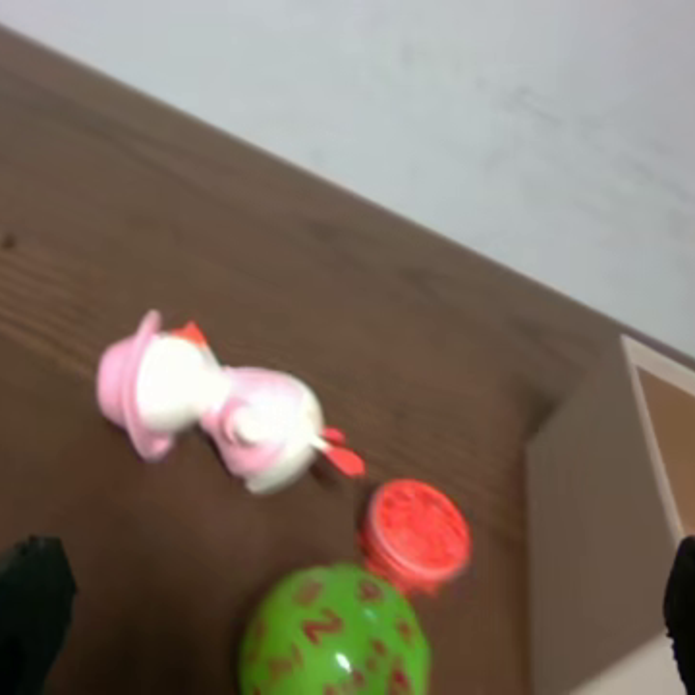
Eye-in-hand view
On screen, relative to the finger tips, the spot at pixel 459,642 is lower.
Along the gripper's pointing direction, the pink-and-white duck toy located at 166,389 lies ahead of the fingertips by 16.8 cm.
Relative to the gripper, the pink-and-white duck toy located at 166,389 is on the left.
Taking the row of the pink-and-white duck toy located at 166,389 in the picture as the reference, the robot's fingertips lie below it.
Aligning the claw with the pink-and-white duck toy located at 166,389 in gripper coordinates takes 8.3 cm left and 6.5 cm down.
